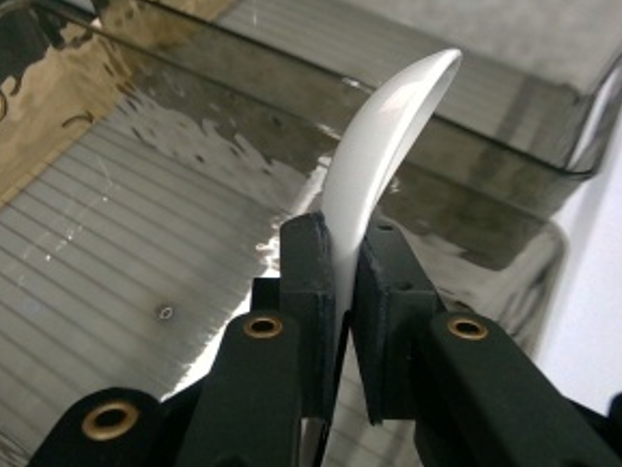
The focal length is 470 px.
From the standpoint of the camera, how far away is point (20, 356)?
0.201 meters

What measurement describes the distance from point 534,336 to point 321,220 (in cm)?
8.3

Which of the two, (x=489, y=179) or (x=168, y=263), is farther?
(x=168, y=263)

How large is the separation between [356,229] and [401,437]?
130mm

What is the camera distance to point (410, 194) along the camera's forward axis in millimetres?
185

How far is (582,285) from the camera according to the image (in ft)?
0.763

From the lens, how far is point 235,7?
1.094ft

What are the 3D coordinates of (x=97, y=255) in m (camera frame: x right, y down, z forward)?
(-0.106, 0.011, 0.227)

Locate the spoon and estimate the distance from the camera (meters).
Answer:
(384, 149), 0.102 meters

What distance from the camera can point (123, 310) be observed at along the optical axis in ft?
0.700

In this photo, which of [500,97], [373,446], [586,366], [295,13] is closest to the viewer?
[373,446]

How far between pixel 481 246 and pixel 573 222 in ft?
0.300

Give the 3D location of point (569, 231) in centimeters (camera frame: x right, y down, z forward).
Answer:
(13.5, -0.1, 24.8)

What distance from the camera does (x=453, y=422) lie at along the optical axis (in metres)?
0.062

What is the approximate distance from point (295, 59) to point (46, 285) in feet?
0.515

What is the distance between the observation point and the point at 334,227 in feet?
0.328

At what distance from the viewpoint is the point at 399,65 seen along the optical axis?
0.305m

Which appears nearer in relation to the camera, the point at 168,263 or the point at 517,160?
the point at 517,160
